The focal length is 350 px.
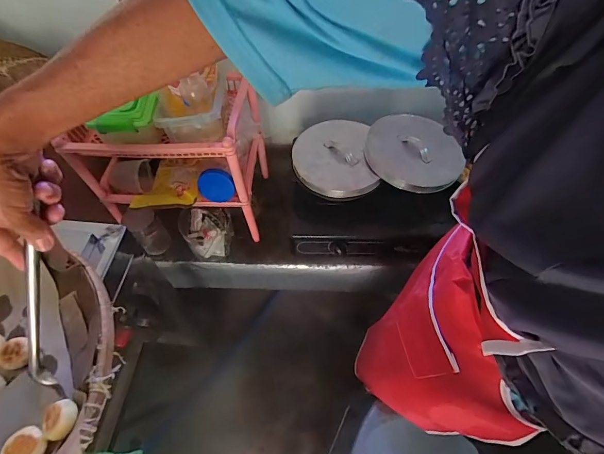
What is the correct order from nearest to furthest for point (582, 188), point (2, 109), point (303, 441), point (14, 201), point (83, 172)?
point (582, 188)
point (2, 109)
point (14, 201)
point (83, 172)
point (303, 441)

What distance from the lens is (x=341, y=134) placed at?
3.064 ft

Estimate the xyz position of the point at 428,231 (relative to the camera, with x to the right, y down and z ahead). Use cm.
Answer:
(32.4, 1.1, 89.4)

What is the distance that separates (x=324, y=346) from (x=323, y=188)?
2.188 ft

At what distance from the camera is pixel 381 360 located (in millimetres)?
688

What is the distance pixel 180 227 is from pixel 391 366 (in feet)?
2.06

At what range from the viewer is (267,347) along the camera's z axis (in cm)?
126.2

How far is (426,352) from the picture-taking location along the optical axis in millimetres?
515

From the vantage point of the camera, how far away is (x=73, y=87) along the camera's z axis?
0.26m

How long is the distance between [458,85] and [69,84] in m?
0.30

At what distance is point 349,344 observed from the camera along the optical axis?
126.0 centimetres

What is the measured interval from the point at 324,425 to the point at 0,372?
0.95 metres

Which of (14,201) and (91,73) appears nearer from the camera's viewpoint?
(91,73)

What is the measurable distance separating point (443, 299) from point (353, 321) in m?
0.87

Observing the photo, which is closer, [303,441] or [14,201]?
[14,201]

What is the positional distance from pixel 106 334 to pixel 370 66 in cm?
44.3

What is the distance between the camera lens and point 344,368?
1228mm

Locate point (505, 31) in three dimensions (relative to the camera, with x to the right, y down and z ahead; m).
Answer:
(0.135, -0.130, 0.232)

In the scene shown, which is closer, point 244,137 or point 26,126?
point 26,126

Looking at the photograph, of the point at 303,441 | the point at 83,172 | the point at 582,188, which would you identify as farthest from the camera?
the point at 303,441

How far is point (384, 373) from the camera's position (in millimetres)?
670

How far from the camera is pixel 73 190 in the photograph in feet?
2.84

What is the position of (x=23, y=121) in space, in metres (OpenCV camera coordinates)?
(-0.206, -0.078, 0.258)
